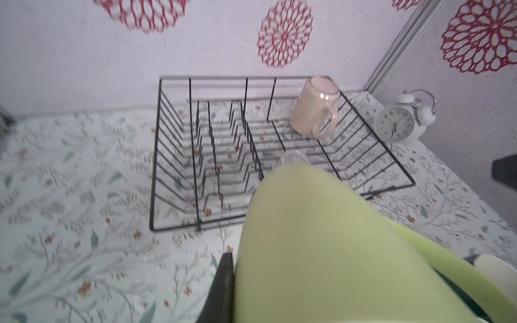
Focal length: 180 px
<question>Would the white alarm clock located at (401, 123) have to shift left in the image to move horizontally toward the pink mug located at (320, 94)?
(A) no
(B) yes</question>
<answer>(B)</answer>
<question>Poking the white alarm clock located at (401, 123) so it moves away from the image's vertical centre line: right or left side?
(A) right
(B) left</question>
<answer>(B)</answer>
